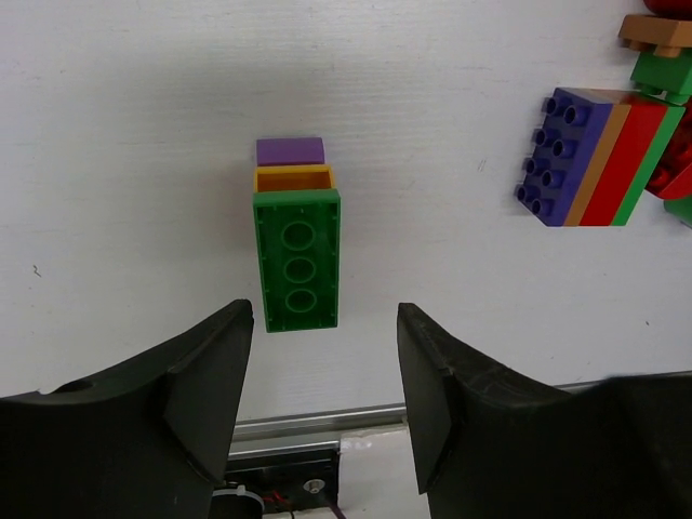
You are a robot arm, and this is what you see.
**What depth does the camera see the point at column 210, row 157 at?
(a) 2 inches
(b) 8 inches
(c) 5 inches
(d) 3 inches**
b

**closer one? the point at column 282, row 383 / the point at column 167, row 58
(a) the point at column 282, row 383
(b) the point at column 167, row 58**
b

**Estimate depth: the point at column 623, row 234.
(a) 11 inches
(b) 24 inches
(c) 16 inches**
a

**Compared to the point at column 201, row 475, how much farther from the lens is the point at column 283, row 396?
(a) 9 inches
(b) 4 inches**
a

